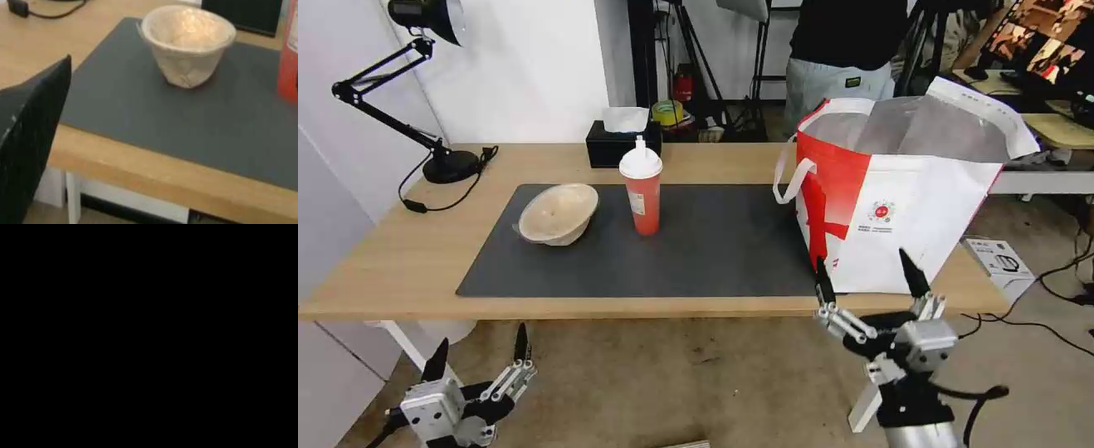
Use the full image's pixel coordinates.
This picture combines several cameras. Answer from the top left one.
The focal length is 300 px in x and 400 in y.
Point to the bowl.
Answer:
(188, 42)

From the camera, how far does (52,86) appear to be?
115 millimetres

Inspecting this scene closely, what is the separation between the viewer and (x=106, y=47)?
0.56m

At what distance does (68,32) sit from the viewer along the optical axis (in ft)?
2.00

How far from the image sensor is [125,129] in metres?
0.38

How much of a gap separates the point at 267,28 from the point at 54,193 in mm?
1046

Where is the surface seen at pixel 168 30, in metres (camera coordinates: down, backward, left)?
(-0.114, -0.538, -0.037)

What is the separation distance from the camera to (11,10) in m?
0.65

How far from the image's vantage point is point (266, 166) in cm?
35.2

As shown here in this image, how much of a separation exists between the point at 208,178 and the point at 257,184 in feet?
0.18

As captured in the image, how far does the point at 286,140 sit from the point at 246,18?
0.41m

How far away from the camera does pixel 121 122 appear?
1.291 ft

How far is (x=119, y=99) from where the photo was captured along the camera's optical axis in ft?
1.42

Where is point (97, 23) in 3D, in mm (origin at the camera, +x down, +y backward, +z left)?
(-154, -671, 118)

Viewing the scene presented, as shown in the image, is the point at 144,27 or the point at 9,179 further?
the point at 144,27

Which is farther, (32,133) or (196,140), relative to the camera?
(196,140)

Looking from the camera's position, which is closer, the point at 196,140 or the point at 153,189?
the point at 153,189

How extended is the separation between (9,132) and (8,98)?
16 mm
